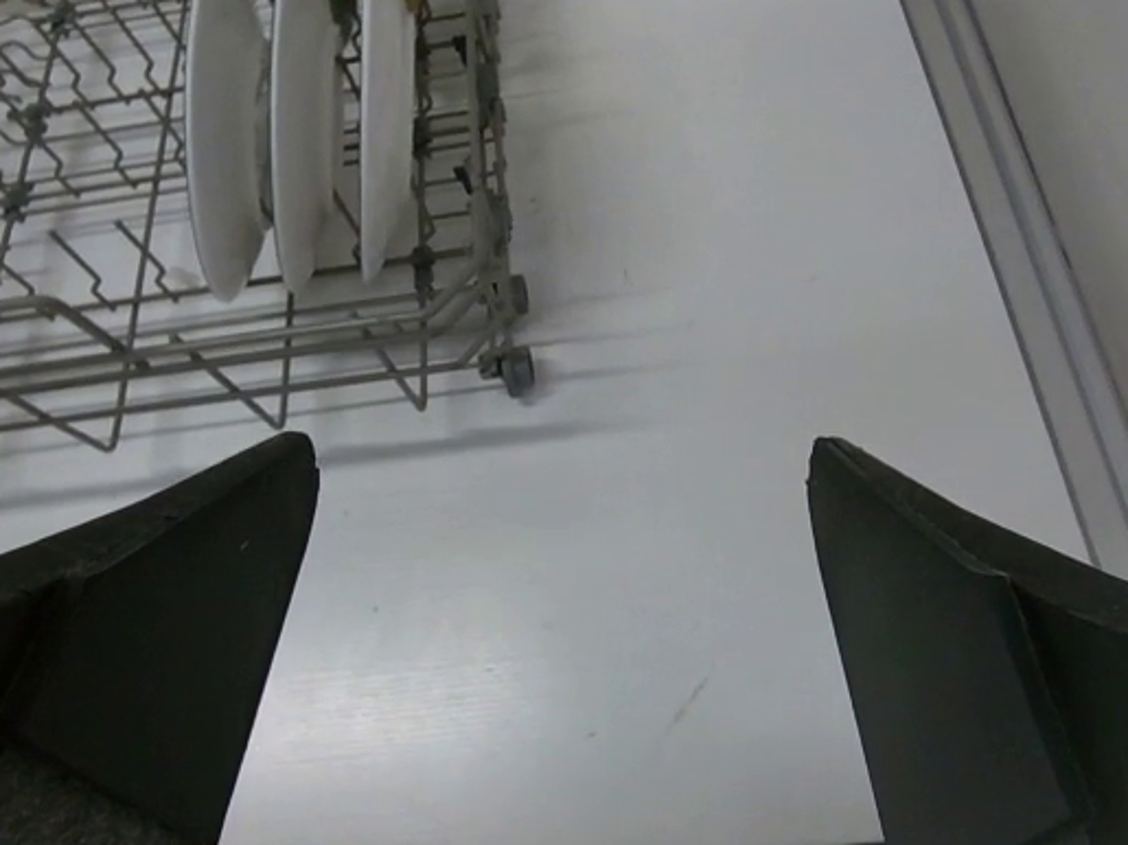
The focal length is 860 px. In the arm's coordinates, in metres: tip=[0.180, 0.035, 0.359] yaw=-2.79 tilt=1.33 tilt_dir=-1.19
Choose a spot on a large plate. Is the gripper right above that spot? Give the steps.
Large plate: at (224, 25)
Spot straight below the gripper: (668, 671)
Error right in the picture ≈ -0.201 m
Error up in the picture ≈ 0.287 m
Picture right, in the arm's axes = (cos(yaw), sin(yaw)) = (cos(-2.79), sin(-2.79)) = (-0.939, -0.344)
Picture up, in the arm's axes = (-sin(yaw), cos(yaw)) = (0.344, -0.939)
Move = error right · picture right + error up · picture up = -0.201 · (-0.939, -0.344) + 0.287 · (0.344, -0.939) = (0.287, -0.200) m
New position = tip + move = (0.180, 0.035) + (0.287, -0.200) = (0.467, -0.165) m
Distance to move = √(0.287² + (-0.200)²) = 0.350 m
Lined up (within 0.02 m)? 0.350 ≥ 0.02, so no
